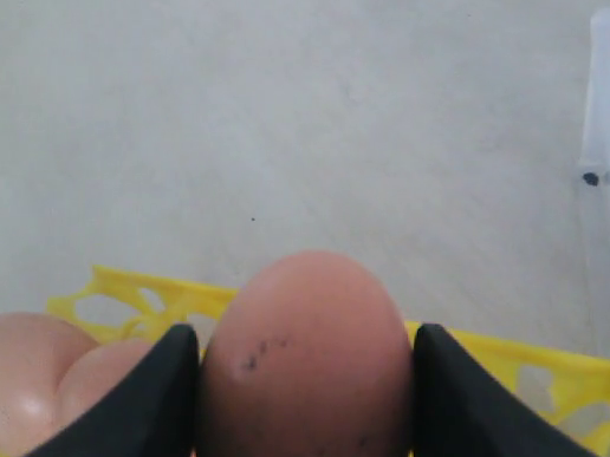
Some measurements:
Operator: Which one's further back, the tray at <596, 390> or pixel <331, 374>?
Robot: tray at <596, 390>
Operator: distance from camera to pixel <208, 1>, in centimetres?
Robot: 39.1
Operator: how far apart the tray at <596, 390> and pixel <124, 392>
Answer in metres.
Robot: 0.144
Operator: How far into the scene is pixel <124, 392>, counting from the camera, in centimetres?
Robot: 9.0
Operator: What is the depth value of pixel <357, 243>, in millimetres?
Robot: 242
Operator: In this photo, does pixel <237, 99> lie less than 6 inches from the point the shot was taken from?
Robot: No.
